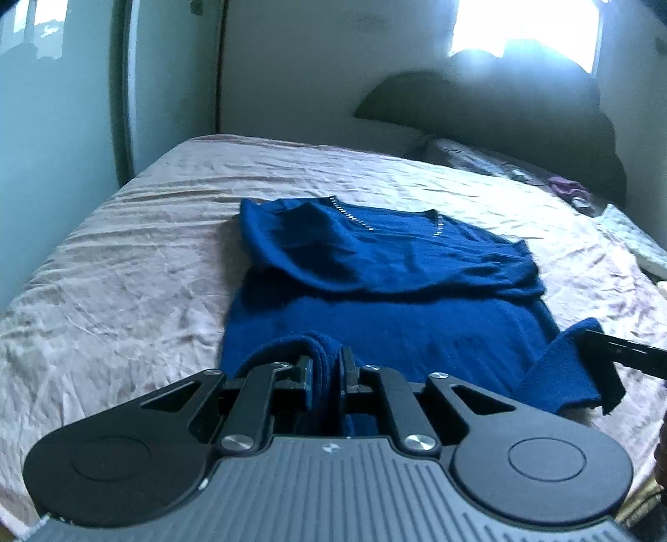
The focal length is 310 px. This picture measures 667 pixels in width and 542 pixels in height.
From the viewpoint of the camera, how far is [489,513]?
3.8cm

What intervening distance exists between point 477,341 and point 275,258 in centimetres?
22.4

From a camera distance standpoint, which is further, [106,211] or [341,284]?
[106,211]

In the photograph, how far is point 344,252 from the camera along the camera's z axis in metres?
0.34

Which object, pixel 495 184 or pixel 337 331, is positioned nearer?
pixel 337 331

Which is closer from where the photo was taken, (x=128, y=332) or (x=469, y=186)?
(x=128, y=332)

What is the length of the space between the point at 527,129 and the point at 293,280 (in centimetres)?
172.0

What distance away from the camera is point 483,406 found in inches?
2.96

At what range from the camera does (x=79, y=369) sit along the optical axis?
0.19 m

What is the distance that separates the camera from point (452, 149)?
1156mm

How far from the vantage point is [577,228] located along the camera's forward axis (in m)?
0.64

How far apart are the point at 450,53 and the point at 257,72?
38.12 inches

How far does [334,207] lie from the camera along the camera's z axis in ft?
1.56

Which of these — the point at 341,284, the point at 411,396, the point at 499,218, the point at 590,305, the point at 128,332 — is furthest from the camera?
the point at 499,218

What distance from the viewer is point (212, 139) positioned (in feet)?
2.32

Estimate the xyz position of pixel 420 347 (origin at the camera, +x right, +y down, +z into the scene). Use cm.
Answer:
(8.5, 6.4, 27.3)

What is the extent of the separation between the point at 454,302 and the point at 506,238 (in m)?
0.27

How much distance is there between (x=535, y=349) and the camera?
285 mm

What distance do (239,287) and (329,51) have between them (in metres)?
1.40

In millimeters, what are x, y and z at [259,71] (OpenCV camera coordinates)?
(-342, -1027, 1247)

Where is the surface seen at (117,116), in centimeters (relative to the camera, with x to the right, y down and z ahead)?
(-64.7, -49.8, 68.1)

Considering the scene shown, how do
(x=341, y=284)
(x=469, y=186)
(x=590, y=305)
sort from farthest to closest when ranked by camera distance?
1. (x=469, y=186)
2. (x=590, y=305)
3. (x=341, y=284)

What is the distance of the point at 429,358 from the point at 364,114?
1.43 metres
